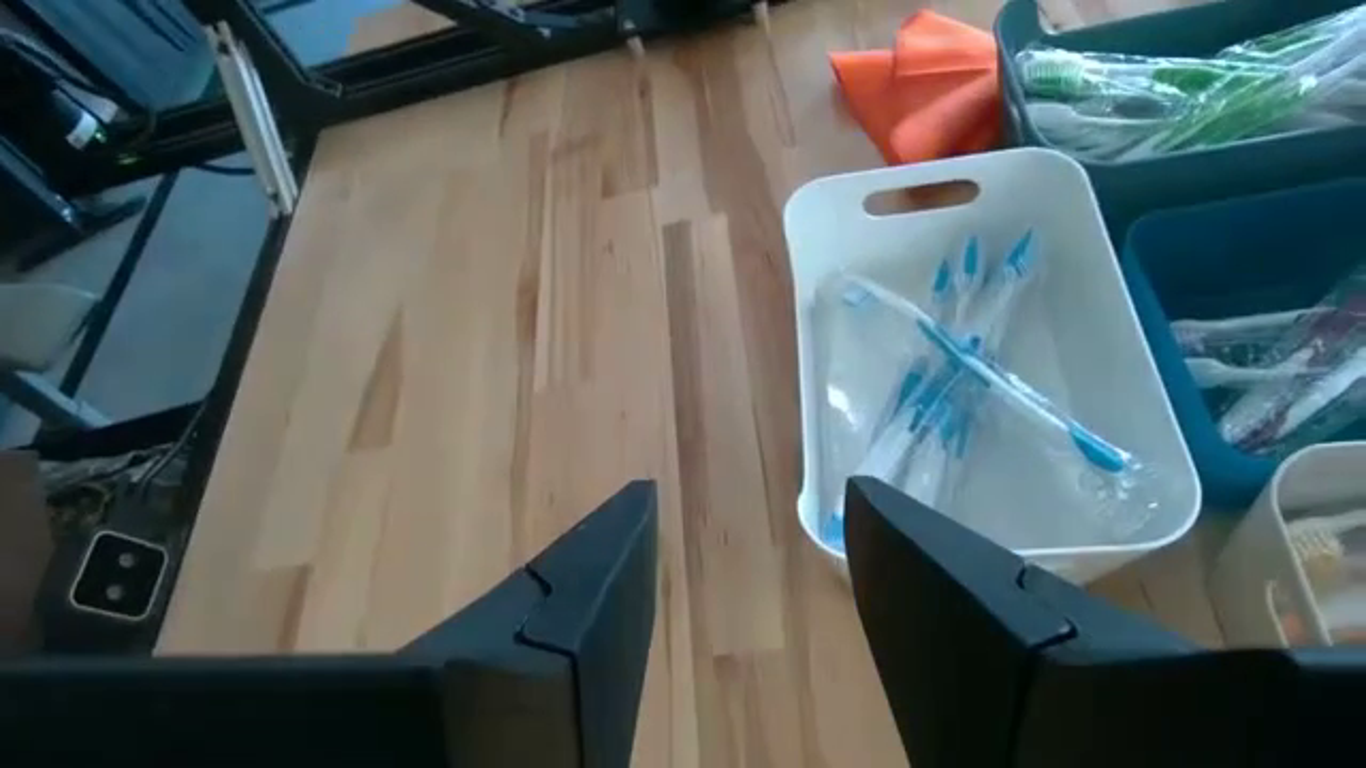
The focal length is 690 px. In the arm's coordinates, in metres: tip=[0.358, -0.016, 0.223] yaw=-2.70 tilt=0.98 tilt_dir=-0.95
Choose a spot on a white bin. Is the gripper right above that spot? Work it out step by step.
White bin: pixel (1074, 344)
Going straight down, the gripper lands at: (861, 719)
Gap right in the image ≈ 0.118 m
Gap up in the image ≈ 0.149 m
Image right, in the arm's axes = (cos(yaw), sin(yaw)) = (cos(-2.70), sin(-2.70)) = (-0.904, -0.427)
Image up, in the arm's axes = (-sin(yaw), cos(yaw)) = (0.427, -0.904)
Move = gap right × image right + gap up × image up = 0.118 × (-0.904, -0.427) + 0.149 × (0.427, -0.904) = (-0.043, -0.185) m
New position = tip + move = (0.358, -0.016) + (-0.043, -0.185) = (0.315, -0.201) m
Length of the move = √((-0.043)² + (-0.185)²) = 0.190 m
Lined up (within 0.02 m)? 0.190 ≥ 0.02, so no
